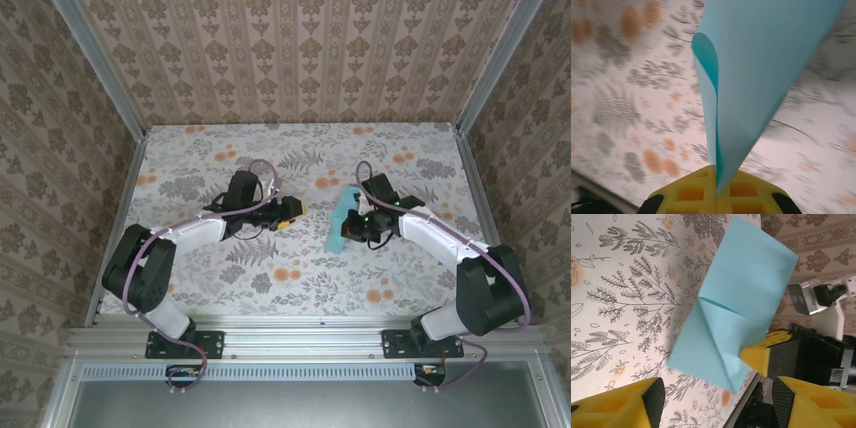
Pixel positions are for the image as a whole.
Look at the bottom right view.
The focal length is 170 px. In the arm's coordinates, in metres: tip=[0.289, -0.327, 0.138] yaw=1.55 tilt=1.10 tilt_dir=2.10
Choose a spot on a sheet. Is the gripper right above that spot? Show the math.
Sheet: at (735, 312)
Going straight down, the gripper lands at: (602, 363)
Gap right in the image ≈ 0.107 m
Gap up in the image ≈ 0.048 m
Image right, in the arm's axes = (cos(yaw), sin(yaw)) = (cos(1.55), sin(1.55)) = (0.021, 1.000)
Image up, in the arm's axes = (-sin(yaw), cos(yaw)) = (-1.000, 0.021)
Move = gap right × image right + gap up × image up = 0.107 × (0.021, 1.000) + 0.048 × (-1.000, 0.021) = (-0.046, 0.108) m
Goal = tip + move = (0.289, -0.327) + (-0.046, 0.108) = (0.243, -0.219) m
Length of the move = √((-0.046)² + 0.108²) = 0.117 m
Lined up (within 0.02 m)? 0.117 ≥ 0.02, so no
